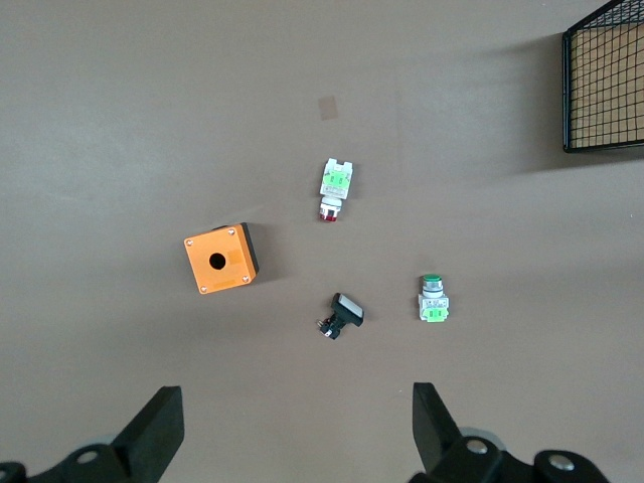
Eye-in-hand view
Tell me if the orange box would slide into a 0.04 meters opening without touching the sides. no
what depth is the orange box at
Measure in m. 0.517 meters
